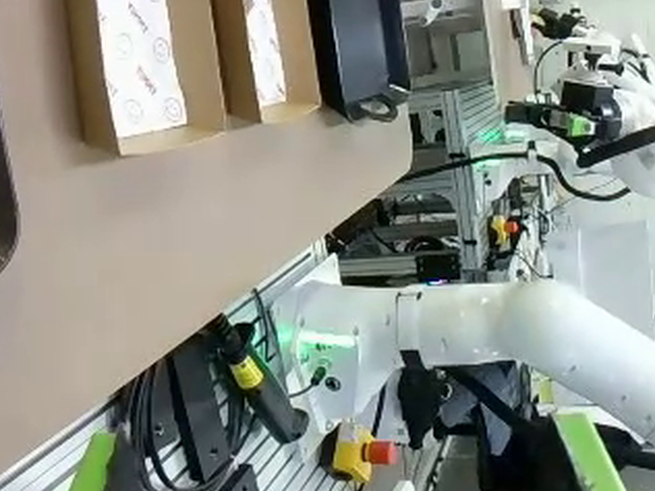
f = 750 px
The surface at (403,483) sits 1.3 metres from the camera.
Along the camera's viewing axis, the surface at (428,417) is 2.5 metres out.
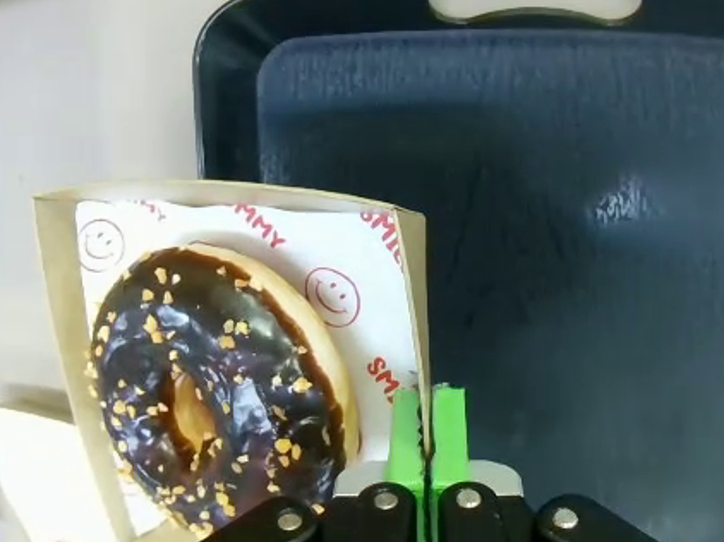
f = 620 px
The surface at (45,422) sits 0.4 metres from the camera.
